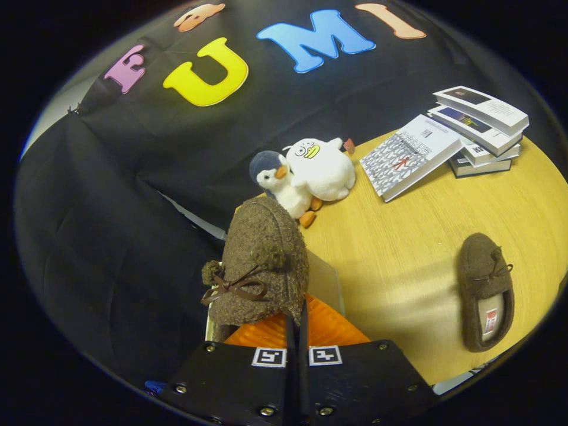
Operator: Depth to the wooden table located at x=409, y=248, please.
A) 0.316 m B) 0.457 m
Robot: A) 0.316 m
Operator: Not the pixel distance, the real one: how far is the surface at x=334, y=212 from the penguin located at x=282, y=183?
A) 0.044 m B) 0.085 m C) 0.163 m
Robot: C) 0.163 m
Operator: Which one is farther, camera-wise: the surface at x=153, y=299 or the surface at x=334, y=212?
A) the surface at x=153, y=299 B) the surface at x=334, y=212
Robot: A) the surface at x=153, y=299
Operator: From the surface at x=452, y=211, how far is the white duck located at x=323, y=166?
A) 0.321 m B) 0.507 m
Robot: A) 0.321 m
Operator: If I'm looking through this camera, how far away is the penguin located at x=282, y=183?
A) 0.144 m B) 0.262 m C) 0.475 m
Robot: C) 0.475 m
